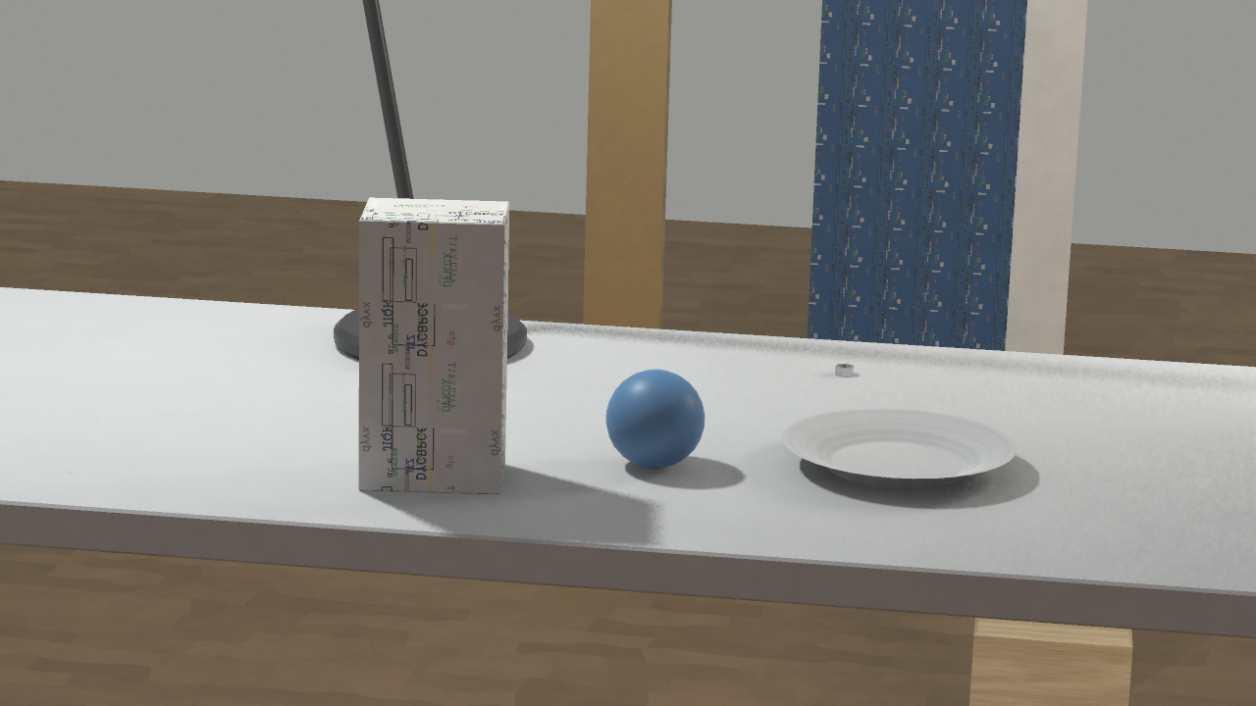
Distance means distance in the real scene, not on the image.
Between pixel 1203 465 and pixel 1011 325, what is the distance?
1.641 m

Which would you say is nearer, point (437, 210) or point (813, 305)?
point (437, 210)

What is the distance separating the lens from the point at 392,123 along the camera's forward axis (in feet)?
7.335

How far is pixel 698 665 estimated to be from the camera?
13.430 feet

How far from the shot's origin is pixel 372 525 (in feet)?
6.141

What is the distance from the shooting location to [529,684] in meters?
4.008

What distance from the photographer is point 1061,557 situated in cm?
184.8

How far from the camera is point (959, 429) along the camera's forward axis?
2056 millimetres

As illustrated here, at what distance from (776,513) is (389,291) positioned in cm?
28.8

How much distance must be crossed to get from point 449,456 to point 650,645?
2.262 m

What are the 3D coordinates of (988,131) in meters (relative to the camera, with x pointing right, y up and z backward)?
(0.615, 0.377, -5.050)

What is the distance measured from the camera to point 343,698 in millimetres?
3944

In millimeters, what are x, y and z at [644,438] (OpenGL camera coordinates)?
(11, -57, -1965)

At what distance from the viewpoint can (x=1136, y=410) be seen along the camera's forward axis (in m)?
2.162

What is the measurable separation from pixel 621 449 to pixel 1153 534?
1.165 feet

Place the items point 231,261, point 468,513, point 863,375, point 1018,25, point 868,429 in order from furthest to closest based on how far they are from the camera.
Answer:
point 231,261 → point 1018,25 → point 863,375 → point 868,429 → point 468,513

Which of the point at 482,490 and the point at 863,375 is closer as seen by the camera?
the point at 482,490
